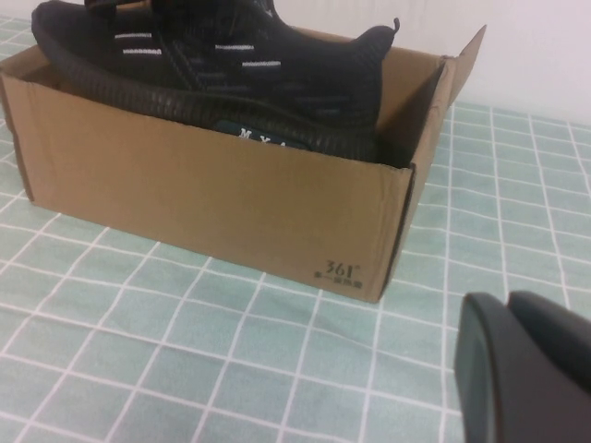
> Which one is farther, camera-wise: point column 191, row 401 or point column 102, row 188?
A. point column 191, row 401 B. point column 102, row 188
B
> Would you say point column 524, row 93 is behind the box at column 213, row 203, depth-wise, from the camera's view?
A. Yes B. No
A
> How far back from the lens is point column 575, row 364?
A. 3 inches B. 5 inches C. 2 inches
A
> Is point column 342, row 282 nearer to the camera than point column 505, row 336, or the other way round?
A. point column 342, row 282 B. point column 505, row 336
B
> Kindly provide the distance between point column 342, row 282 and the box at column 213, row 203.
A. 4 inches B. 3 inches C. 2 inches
A
